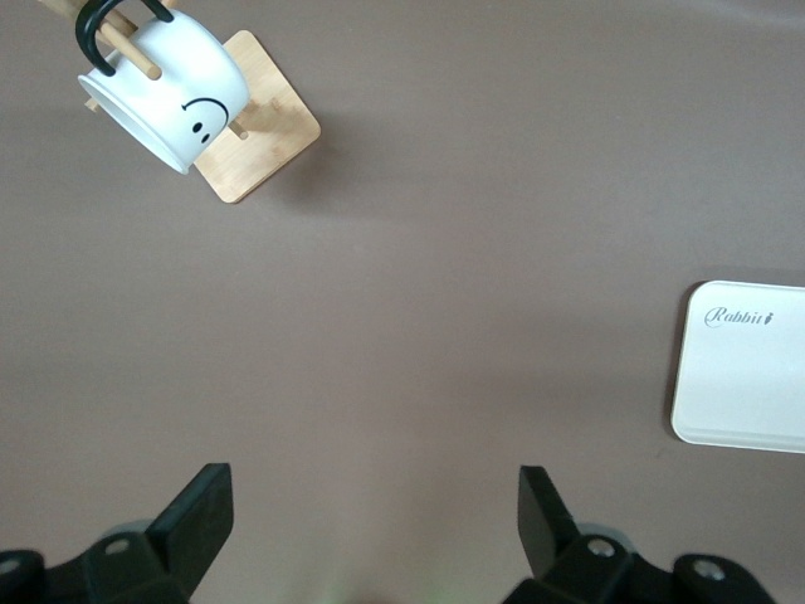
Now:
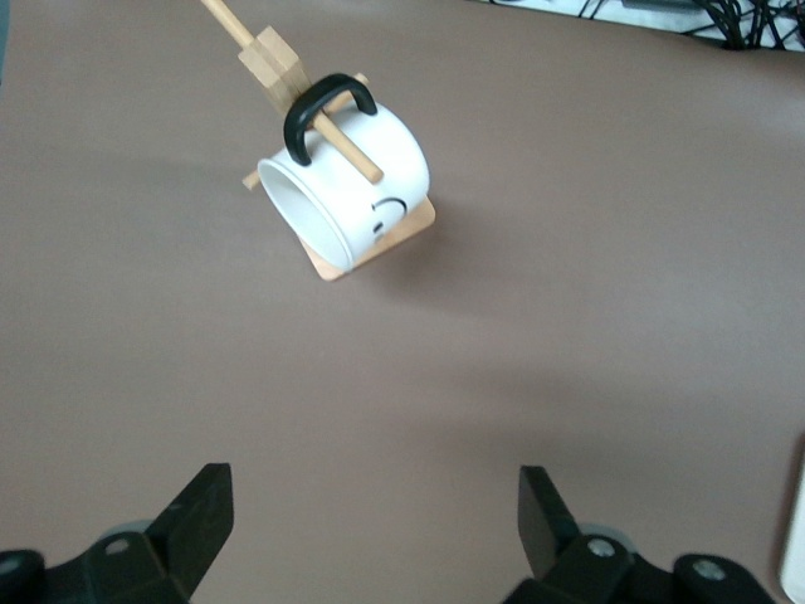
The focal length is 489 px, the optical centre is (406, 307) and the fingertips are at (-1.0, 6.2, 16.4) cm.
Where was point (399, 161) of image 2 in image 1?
[201, 62]
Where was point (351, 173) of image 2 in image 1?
[140, 73]
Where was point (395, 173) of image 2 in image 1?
[199, 73]
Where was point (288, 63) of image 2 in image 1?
out of view
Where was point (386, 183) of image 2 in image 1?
[192, 83]
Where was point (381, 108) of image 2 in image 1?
[178, 14]
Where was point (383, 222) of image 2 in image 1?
[201, 122]
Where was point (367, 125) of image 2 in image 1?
[167, 31]
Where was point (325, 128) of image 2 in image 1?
[109, 34]
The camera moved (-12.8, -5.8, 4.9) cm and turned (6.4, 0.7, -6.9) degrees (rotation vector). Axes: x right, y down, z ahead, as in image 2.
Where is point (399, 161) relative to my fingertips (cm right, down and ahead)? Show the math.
Match in image 1: (201, 62)
Lens distortion: small
Without the rotation = (201, 62) rotated by (-6.4, -0.7, 6.9) degrees = (231, 104)
Shift in x = 231 - 399 = -168 px
Pixels from centre = 231 - 406 = -175 px
Depth = (focal length * move right - pixels from centre * move ahead) / shift = (489 * (-12.8) - (-175) * 4.9) / (-168) = (-6259.2 - (-857.5)) / (-168) = -5401.7 / (-168) = 32.2 cm
Right of the camera = (x - centre x) * depth / focal length = (399 - 406) * 32.2 / 489 = -0.5 cm
Down from the camera = (y - centre y) * depth / focal length = (161 - 307) * 32.2 / 489 = -9.6 cm
From the fingertips = (right, down, depth) - fingertips = (-0.5, -9.6, 32.2) - (-1.0, 6.2, 16.4) = (0.5, -15.8, 15.8) cm
Is that point where the fingertips would close? no
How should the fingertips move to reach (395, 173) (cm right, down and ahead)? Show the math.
Match in image 1: (199, 73)
Lens distortion: small
Without the rotation = (199, 73) rotated by (-6.4, -0.7, 6.9) degrees = (227, 114)
Shift in x = 227 - 395 = -168 px
Pixels from centre = 227 - 406 = -179 px
Depth = (focal length * move right - pixels from centre * move ahead) / shift = (489 * (-12.8) - (-179) * 4.9) / (-168) = (-6259.2 - (-877.1)) / (-168) = -5382.1 / (-168) = 32.0 cm
Right of the camera = (x - centre x) * depth / focal length = (395 - 406) * 32.0 / 489 = -0.7 cm
Down from the camera = (y - centre y) * depth / focal length = (173 - 307) * 32.0 / 489 = -8.8 cm
From the fingertips = (right, down, depth) - fingertips = (-0.7, -8.8, 32.0) - (-1.0, 6.2, 16.4) = (0.3, -15.0, 15.6) cm
Is that point where the fingertips would close? no
